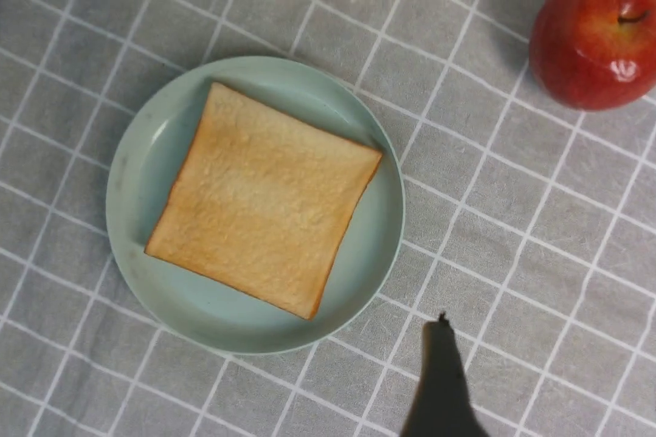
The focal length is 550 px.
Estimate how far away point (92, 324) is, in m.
0.36
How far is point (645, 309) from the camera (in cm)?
36.9
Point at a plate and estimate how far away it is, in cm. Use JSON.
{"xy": [213, 314], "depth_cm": 36.1}
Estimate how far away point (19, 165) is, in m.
0.36
